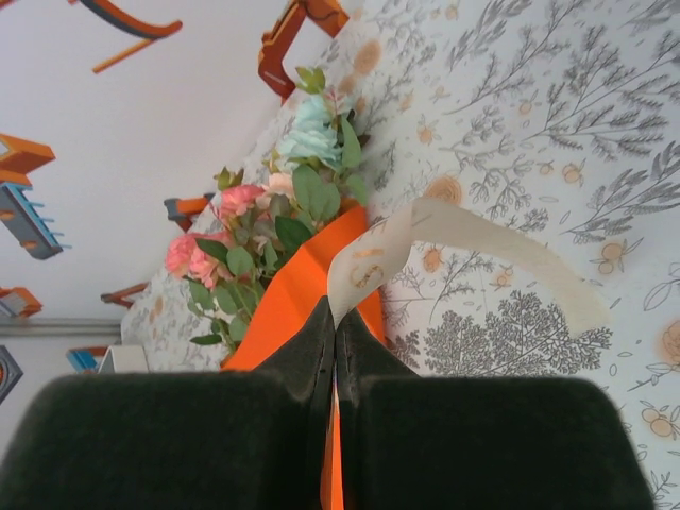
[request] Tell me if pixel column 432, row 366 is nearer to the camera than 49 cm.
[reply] Yes
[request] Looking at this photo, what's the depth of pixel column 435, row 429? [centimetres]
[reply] 3.2 cm
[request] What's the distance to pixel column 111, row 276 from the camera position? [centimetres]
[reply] 85.2 cm
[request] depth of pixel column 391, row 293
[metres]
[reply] 0.401 m
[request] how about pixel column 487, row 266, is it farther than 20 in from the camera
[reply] No
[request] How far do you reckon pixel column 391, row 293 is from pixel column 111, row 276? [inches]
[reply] 27.1 in
